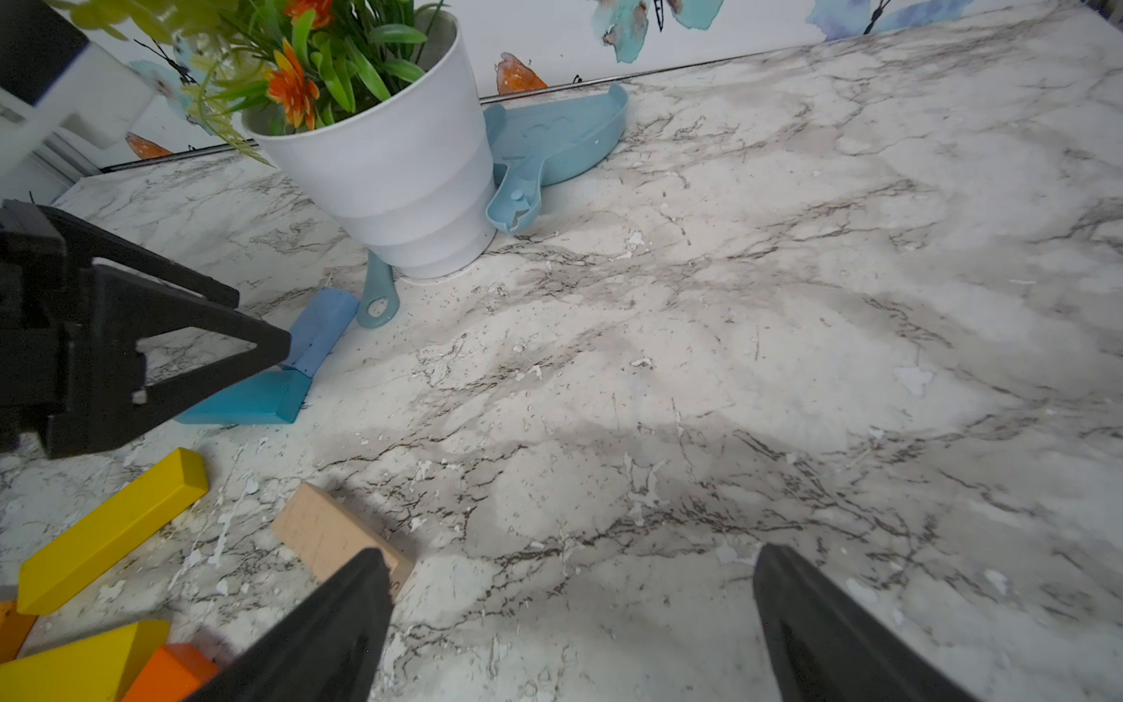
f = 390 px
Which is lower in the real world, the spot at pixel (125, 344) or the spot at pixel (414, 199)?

the spot at pixel (414, 199)

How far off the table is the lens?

approximately 191 millimeters

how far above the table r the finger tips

approximately 86 millimeters

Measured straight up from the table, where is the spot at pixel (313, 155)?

approximately 106 millimeters

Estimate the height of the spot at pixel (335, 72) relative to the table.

approximately 127 millimeters

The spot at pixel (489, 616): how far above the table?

approximately 0 millimeters

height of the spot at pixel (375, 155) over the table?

approximately 98 millimeters

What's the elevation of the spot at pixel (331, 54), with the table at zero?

approximately 132 millimeters

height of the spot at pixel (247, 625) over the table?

approximately 0 millimeters

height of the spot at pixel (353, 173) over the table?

approximately 94 millimeters

